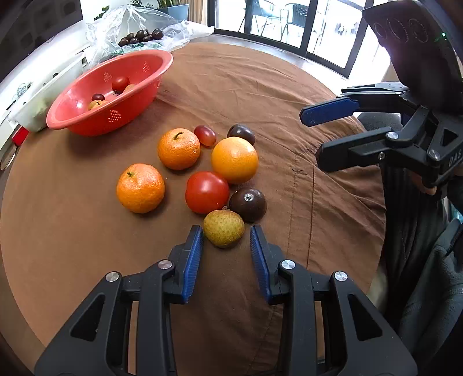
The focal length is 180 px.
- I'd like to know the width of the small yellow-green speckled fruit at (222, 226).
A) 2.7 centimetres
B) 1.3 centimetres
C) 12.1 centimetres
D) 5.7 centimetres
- A
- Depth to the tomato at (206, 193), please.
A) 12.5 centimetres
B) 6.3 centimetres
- A
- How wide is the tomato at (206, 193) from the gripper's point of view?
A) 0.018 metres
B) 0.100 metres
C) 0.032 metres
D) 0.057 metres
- C
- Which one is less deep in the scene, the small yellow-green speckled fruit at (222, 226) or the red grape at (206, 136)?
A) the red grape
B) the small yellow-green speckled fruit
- B
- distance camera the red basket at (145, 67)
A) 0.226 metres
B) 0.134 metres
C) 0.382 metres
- A
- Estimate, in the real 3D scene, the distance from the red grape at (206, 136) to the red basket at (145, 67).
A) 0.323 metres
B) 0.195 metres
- B
